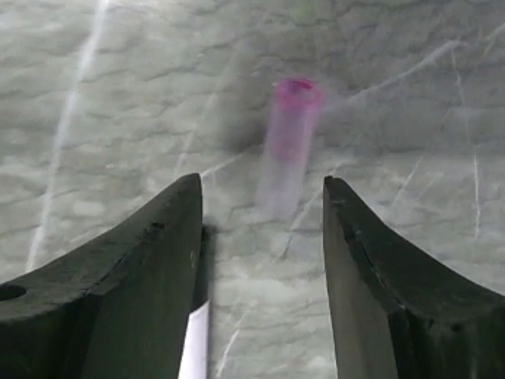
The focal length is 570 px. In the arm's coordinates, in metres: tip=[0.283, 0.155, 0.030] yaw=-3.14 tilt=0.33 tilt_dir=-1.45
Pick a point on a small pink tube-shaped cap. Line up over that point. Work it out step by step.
Small pink tube-shaped cap: pixel (296, 95)
Where the gripper would land: (264, 153)
Error right in the image ≈ 0.009 m
Error up in the image ≈ 0.019 m
Image right, in the arm's axes = (cos(yaw), sin(yaw)) = (cos(-3.14), sin(-3.14)) = (-1.000, -0.002)
Image up, in the arm's axes = (-sin(yaw), cos(yaw)) = (0.002, -1.000)
Move = error right * image right + error up * image up = 0.009 * (-1.000, -0.002) + 0.019 * (0.002, -1.000) = (-0.009, -0.019) m
New position = tip + move = (0.283, 0.155) + (-0.009, -0.019) = (0.274, 0.136) m
Length of the move = sqrt((-0.009)^2 + (-0.019)^2) = 0.021 m
Lined up before moving (within 0.02 m)? 0.021 >= 0.02, so no
